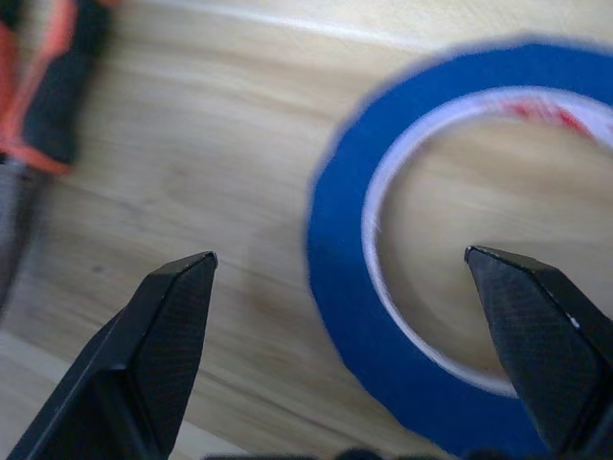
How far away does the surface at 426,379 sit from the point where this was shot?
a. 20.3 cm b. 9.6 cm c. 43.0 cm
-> b.
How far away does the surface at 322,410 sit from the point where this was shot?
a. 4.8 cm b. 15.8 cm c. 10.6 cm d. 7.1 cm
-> c.
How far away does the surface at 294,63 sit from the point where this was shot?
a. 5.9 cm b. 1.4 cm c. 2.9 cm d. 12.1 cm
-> d.
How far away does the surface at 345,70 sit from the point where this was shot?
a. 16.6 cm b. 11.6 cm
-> b.
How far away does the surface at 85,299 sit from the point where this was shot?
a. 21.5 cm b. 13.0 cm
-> b.
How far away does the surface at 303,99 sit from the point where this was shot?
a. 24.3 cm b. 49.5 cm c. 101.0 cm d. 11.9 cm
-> d.
